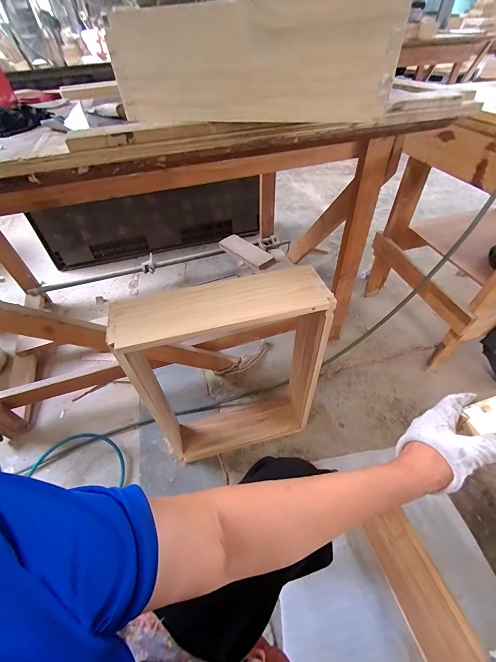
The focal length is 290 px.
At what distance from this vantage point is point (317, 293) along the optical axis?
0.52 m

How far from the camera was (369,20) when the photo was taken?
322mm

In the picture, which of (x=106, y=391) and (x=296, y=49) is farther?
(x=106, y=391)

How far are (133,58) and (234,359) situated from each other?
31.96 inches

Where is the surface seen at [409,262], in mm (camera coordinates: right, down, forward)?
(550, -232, 977)

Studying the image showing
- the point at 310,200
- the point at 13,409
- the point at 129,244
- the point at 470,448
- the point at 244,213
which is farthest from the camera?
the point at 310,200

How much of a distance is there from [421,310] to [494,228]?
14.33 inches

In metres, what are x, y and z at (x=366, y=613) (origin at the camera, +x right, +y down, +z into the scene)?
(0.262, 0.621, 0.631)

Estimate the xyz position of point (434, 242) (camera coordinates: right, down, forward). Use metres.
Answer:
(0.663, -0.317, 1.022)

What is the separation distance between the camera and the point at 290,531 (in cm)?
28.8

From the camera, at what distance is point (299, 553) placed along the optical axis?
0.983 ft

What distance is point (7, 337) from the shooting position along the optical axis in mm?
1121

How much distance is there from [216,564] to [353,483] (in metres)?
0.16

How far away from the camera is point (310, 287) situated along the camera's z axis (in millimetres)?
537

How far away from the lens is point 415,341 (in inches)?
44.48

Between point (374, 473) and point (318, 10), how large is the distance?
51.8 centimetres

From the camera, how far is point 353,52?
0.34 meters

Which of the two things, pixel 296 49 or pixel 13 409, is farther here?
pixel 13 409

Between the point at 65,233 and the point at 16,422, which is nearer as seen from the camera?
the point at 16,422

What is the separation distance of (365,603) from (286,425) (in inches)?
16.97

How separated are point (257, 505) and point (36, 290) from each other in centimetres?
133.8

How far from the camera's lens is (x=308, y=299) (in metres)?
0.52

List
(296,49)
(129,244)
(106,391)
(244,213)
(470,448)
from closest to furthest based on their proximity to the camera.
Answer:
(470,448) < (296,49) < (106,391) < (129,244) < (244,213)
